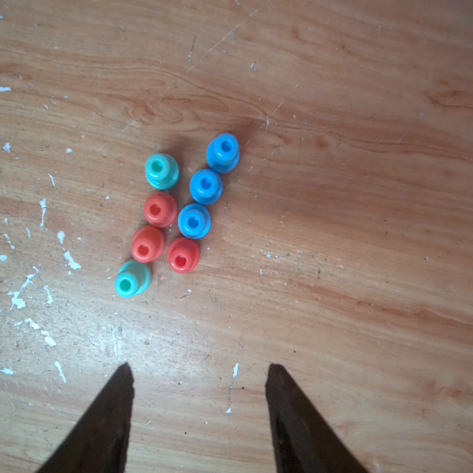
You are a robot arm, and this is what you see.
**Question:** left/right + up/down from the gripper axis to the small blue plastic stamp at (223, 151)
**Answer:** right by 1.3 centimeters and up by 5.2 centimeters

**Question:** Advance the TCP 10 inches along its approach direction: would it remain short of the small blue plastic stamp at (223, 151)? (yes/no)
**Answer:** no

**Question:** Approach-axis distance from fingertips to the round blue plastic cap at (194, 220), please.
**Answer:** 10.8 centimeters

